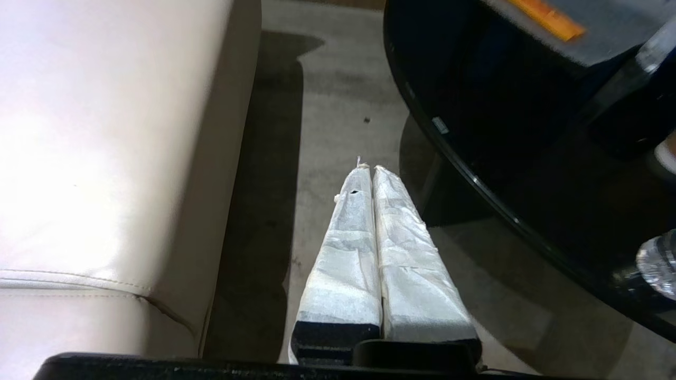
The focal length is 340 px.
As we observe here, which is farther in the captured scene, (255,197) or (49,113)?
(255,197)

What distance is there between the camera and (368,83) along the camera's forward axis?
1.107m

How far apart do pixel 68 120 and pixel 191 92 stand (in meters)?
0.125

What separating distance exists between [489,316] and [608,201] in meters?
0.432

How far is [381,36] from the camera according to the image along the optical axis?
1.252 meters

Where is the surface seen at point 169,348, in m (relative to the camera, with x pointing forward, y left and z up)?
(0.340, 0.168, -0.153)

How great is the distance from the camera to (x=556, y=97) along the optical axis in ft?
1.561

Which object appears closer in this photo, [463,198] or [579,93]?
[579,93]

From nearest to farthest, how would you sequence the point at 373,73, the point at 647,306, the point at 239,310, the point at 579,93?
1. the point at 647,306
2. the point at 579,93
3. the point at 239,310
4. the point at 373,73

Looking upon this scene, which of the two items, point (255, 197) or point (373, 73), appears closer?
point (255, 197)

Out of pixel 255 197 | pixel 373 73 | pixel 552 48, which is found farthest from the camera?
pixel 373 73

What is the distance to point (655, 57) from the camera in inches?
20.61

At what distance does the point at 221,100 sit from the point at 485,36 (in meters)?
0.416

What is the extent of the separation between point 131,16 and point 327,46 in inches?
32.76

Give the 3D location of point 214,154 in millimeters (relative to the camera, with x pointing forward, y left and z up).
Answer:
(462, 167, 56)

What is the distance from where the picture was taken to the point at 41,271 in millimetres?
279

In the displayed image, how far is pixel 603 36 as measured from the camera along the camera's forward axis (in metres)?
0.576

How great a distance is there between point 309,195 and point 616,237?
24.16 inches

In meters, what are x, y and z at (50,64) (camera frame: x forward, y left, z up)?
(0.383, 0.323, 0.148)

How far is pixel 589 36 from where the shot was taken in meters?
0.569

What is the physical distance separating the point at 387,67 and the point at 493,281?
2.501 ft

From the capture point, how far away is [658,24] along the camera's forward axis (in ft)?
2.043

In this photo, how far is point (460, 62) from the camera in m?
0.489
